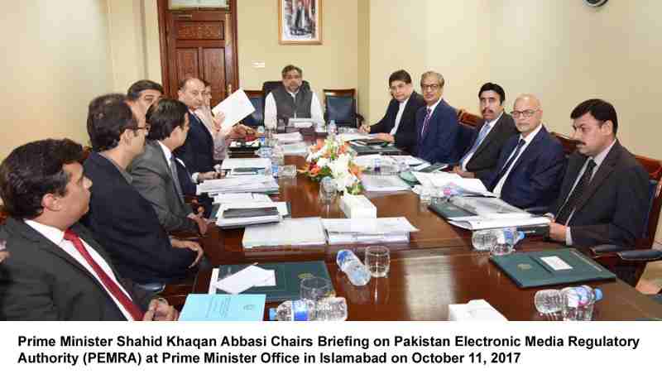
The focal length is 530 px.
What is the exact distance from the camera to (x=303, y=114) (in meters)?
6.25

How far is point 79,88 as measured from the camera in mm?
5891

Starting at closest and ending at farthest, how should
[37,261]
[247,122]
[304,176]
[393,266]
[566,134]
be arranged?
[37,261], [393,266], [304,176], [566,134], [247,122]

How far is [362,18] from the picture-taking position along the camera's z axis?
7379 mm

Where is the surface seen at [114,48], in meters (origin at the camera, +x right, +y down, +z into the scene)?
(-2.98, -1.91, 7.34)

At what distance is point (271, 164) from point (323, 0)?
4.88 meters

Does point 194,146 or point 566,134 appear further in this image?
point 566,134

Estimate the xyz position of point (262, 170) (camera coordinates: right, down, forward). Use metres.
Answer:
(-0.41, -0.10, 3.23)

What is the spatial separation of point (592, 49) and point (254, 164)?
323cm

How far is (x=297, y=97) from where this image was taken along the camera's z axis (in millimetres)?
6199

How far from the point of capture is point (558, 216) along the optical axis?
2.75m

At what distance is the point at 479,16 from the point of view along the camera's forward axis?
6.77 metres

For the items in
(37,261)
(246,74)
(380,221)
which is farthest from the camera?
(246,74)

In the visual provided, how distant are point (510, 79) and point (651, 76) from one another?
219cm

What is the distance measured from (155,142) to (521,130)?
2084mm

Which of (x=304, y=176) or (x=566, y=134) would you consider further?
(x=566, y=134)

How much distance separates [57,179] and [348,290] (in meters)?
0.88

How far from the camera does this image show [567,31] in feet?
16.5

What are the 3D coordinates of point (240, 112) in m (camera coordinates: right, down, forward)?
(-0.76, -0.63, 4.45)

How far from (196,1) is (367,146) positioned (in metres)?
4.61

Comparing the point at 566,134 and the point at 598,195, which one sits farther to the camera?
the point at 566,134

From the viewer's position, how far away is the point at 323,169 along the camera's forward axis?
9.29ft

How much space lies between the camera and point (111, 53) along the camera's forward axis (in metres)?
7.34
